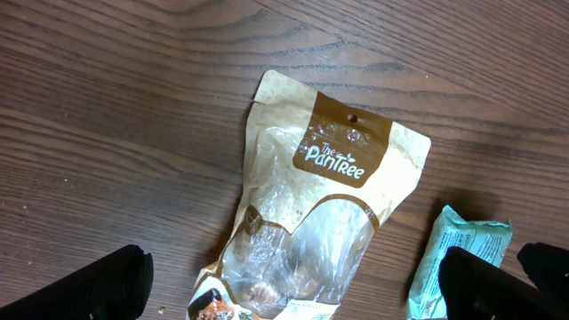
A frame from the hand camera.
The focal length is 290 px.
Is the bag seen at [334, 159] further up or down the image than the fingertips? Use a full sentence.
The bag seen at [334, 159] is further up in the image.
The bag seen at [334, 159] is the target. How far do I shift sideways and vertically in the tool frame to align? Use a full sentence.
The alignment correction needed for the bag seen at [334, 159] in the gripper's own frame is 1.5 in right and 1.0 in down.
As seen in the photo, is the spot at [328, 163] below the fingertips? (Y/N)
N.
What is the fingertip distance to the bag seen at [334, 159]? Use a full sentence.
The distance separating the bag seen at [334, 159] from the fingertips is 5.5 in.
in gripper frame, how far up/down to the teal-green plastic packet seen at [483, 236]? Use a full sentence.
The up/down offset of the teal-green plastic packet seen at [483, 236] from the tool axis, in the end effector's frame, is 3.9 in down.
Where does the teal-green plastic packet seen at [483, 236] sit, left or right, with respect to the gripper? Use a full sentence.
The teal-green plastic packet seen at [483, 236] is positioned to the gripper's right.
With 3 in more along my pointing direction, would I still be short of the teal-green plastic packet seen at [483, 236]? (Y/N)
Y
